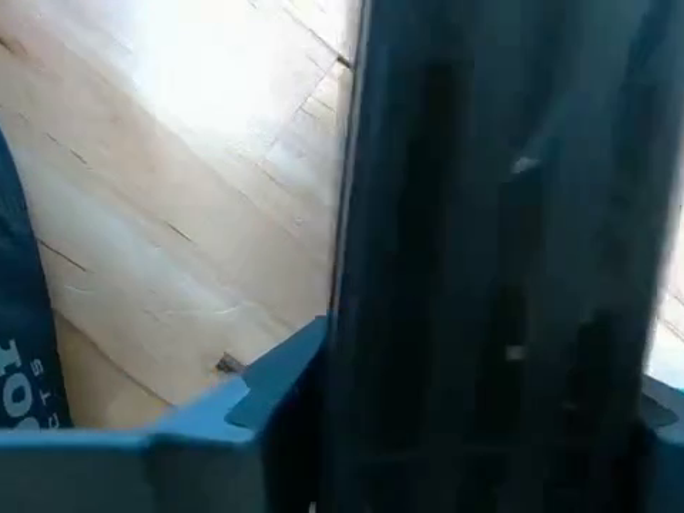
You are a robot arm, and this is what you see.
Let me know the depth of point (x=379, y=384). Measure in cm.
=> Its depth is about 6.3 cm.
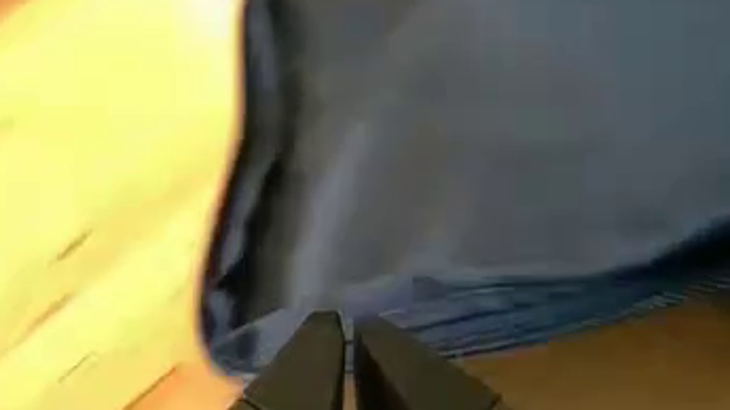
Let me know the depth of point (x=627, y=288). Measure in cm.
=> Its depth is about 16.6 cm.
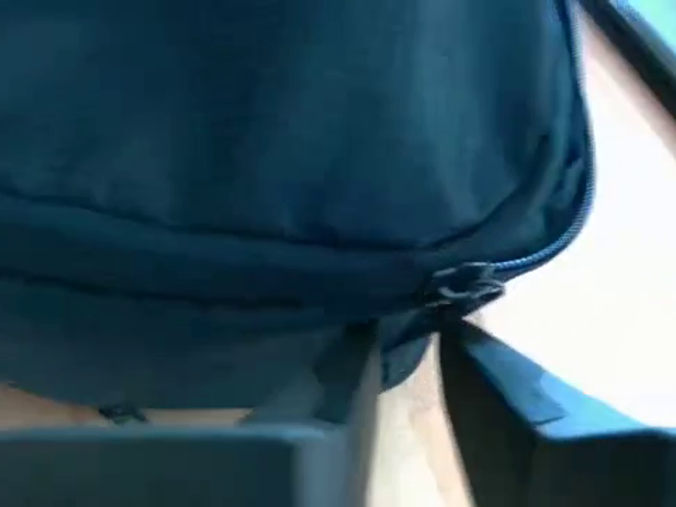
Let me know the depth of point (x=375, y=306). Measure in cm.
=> Its depth is about 9.7 cm.
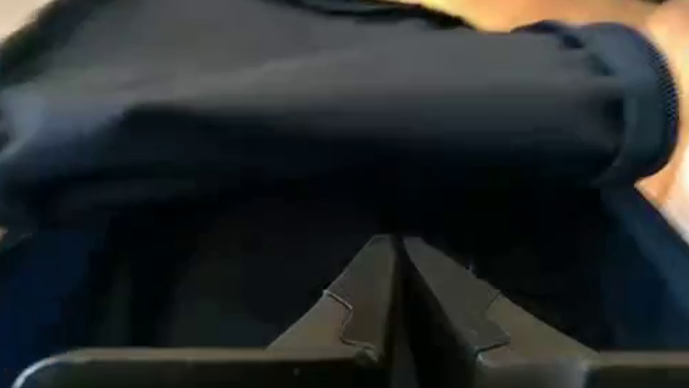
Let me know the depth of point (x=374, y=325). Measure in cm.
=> Its depth is about 6.4 cm.
